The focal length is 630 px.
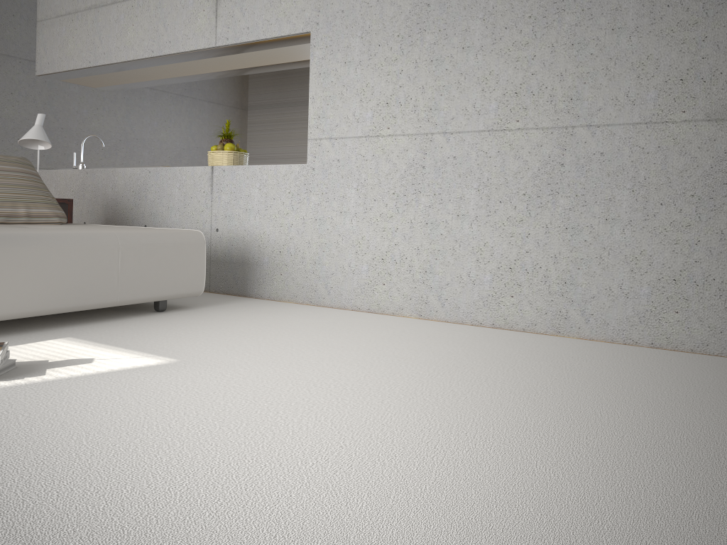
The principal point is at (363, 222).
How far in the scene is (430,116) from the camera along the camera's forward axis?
3999mm

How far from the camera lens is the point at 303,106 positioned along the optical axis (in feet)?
31.7

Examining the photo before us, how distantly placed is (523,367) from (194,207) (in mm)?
3230

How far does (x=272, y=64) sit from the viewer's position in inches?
218

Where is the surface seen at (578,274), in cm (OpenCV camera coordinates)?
(120, 29, 351)

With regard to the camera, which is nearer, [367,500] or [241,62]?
[367,500]

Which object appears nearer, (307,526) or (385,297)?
(307,526)

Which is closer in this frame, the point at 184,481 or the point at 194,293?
the point at 184,481

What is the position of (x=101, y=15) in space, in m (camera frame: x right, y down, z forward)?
(-2.41, -1.90, 5.78)

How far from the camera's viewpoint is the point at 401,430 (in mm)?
1915

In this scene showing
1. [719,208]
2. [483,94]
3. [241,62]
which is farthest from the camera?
[241,62]

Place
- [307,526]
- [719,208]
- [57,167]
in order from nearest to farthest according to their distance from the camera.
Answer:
[307,526]
[719,208]
[57,167]

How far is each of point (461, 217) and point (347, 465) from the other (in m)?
2.44

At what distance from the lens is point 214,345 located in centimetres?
305

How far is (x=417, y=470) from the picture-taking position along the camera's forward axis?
161 cm

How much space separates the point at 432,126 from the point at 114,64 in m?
3.30

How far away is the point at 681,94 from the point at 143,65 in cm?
448

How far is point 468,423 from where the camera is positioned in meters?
2.00

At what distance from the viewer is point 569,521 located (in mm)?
1366

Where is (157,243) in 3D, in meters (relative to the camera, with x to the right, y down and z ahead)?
(-1.26, 0.13, 3.84)

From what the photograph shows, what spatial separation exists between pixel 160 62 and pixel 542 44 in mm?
3486

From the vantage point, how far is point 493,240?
12.4 feet

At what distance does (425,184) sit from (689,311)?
166 cm
